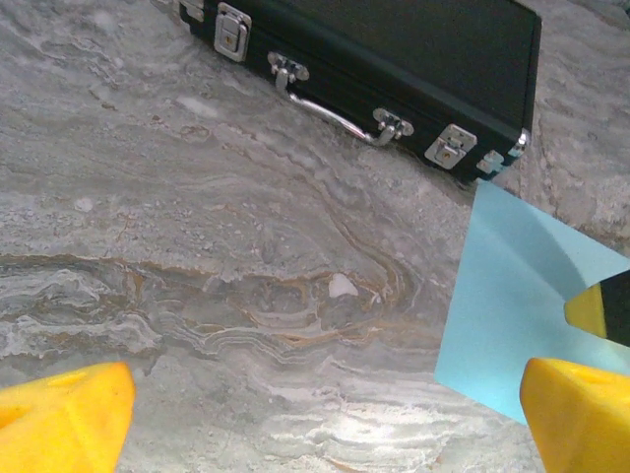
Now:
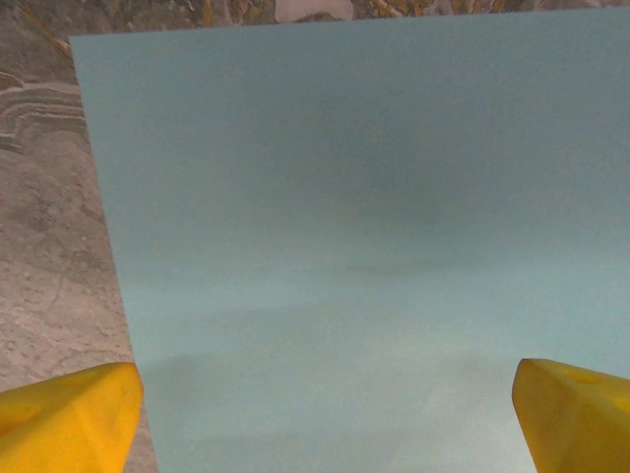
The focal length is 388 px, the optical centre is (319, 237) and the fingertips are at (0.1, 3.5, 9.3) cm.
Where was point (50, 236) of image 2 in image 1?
[227, 405]
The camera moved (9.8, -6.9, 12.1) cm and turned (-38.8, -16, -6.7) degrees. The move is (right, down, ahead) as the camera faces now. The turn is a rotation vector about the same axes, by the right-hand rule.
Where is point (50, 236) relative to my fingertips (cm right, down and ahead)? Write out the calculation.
In image 1: (227, 405)
Lens distortion: small
With the camera's turn undone = (227, 405) rotated by (38.8, 16, 6.7) degrees = (340, 124)
Parallax in x = 340 - 50 = 290 px
Pixels from centre = 340 - 319 = 21 px
Depth = (focal length * move right - pixels from centre * move ahead) / parallax = (388 * 9.8 - 21 * 12.1) / 290 = (3802.4 - 254.1) / 290 = 3548.3 / 290 = 12.2 cm
Right of the camera = (x - centre x) * depth / focal length = (50 - 319) * 12.2 / 388 = -8.5 cm
Down from the camera = (y - centre y) * depth / focal length = (236 - 237) * 12.2 / 388 = 0.0 cm
Offset = (right, down, depth) - fingertips = (-8.5, 0.0, 12.2) - (0.1, 3.5, 9.3) = (-8.6, -3.5, 2.9) cm
Between the fingers? no
